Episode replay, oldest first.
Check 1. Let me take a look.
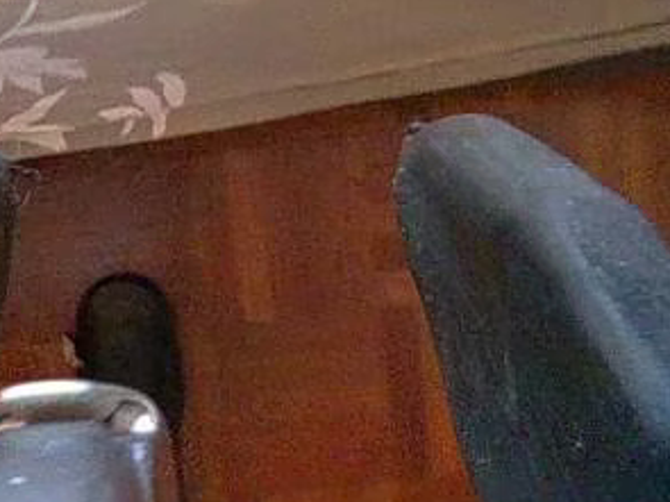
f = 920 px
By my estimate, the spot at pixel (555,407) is 71 mm from the camera.
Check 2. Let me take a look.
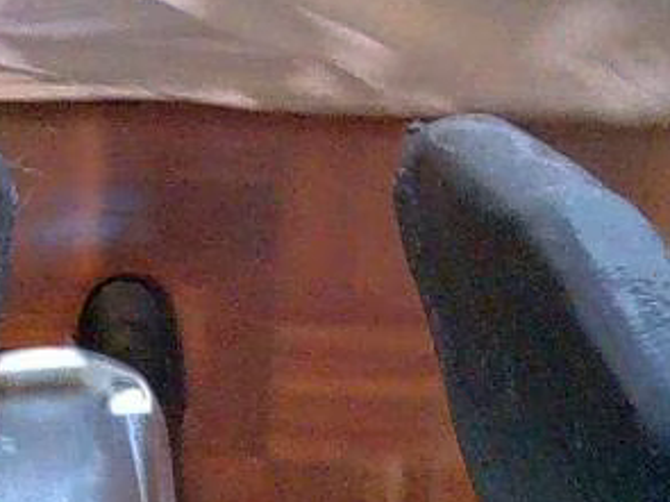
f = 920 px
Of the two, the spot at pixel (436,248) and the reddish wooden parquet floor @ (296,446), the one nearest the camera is the spot at pixel (436,248).
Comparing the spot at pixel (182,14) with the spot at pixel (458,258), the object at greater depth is the spot at pixel (182,14).
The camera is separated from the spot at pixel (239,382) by 695 mm.
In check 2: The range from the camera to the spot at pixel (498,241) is 80 mm.
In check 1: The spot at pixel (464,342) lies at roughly 90 mm from the camera.
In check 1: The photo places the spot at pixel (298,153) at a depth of 672 mm.
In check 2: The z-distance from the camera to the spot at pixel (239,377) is 694 mm.
